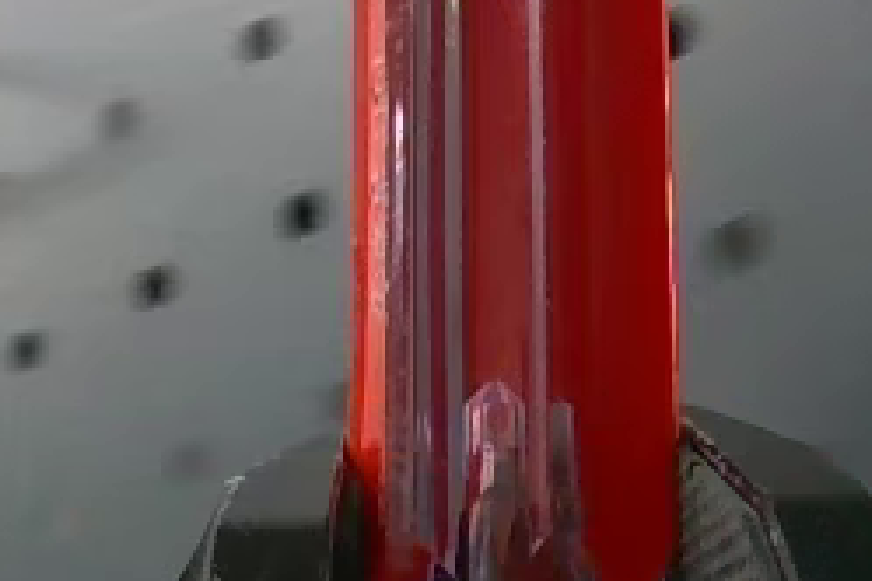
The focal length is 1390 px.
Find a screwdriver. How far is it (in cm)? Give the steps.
Location: (513, 407)
Opposite edges: (348, 434), (677, 425)
Apparent span = √((677 - 348)² + (434 - 425)²) = 329 px
True span ≈ 2.3 cm
Depth = focal length · true span / apparent span = 1390 · 2.3 / 329 = 9.7 cm
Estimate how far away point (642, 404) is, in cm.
9.4
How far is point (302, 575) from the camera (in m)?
0.078
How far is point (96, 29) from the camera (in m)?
0.185
